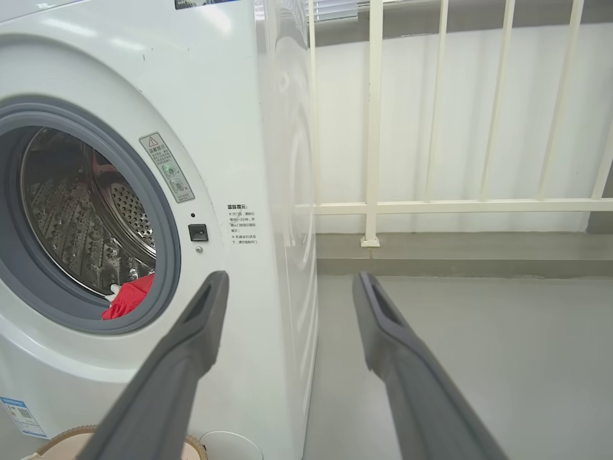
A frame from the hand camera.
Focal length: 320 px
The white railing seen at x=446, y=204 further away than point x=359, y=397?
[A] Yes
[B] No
A

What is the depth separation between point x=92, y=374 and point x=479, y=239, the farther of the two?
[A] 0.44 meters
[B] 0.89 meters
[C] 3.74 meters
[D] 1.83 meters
B

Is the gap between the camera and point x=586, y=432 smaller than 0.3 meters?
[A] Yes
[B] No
B

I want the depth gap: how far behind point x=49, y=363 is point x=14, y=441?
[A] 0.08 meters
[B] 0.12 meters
B

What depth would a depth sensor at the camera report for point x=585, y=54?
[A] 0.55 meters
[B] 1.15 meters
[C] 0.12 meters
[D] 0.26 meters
B

